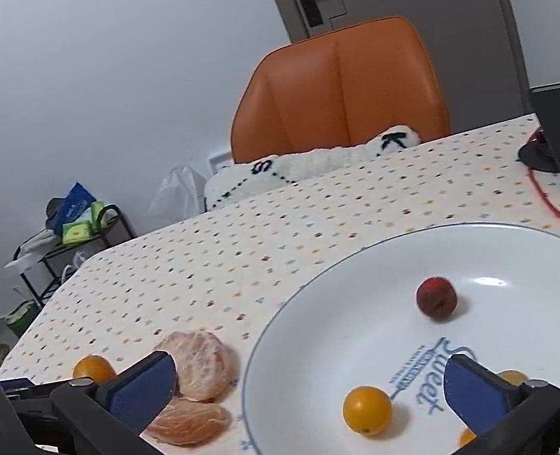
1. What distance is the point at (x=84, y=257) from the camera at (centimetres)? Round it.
roughly 188 cm
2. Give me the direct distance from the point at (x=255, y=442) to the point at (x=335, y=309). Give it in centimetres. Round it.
roughly 12 cm
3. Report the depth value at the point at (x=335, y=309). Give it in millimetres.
roughly 281 mm
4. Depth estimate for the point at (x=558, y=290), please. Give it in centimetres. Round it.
roughly 21 cm
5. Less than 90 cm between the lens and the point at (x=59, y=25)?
no
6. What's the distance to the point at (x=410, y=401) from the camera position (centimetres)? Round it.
roughly 21 cm
